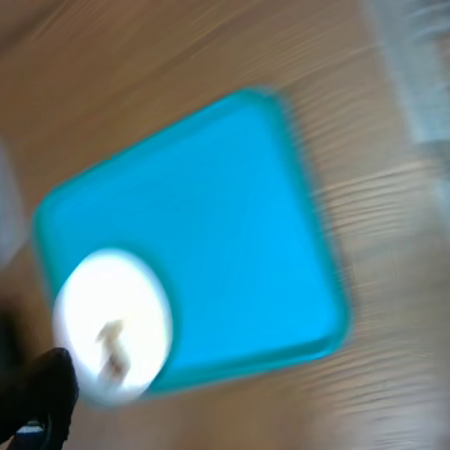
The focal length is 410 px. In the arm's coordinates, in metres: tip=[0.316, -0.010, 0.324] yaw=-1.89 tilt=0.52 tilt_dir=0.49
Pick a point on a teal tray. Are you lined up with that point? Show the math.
Teal tray: at (198, 200)
Going straight down, the gripper lands at: (397, 235)
Error right in the image ≈ -0.233 m
Error up in the image ≈ 0.030 m
Image right, in the arm's axes = (cos(yaw), sin(yaw)) = (cos(-1.89), sin(-1.89)) = (-0.314, -0.949)
Image up, in the arm's axes = (-sin(yaw), cos(yaw)) = (0.949, -0.314)
Move = error right × image right + error up × image up = -0.233 × (-0.314, -0.949) + 0.030 × (0.949, -0.314) = (0.102, 0.212) m
New position = tip + move = (0.316, -0.010) + (0.102, 0.212) = (0.418, 0.202) m
Length of the move = √(0.102² + 0.212²) = 0.235 m
Lined up (within 0.02 m)? 0.235 ≥ 0.02, so no
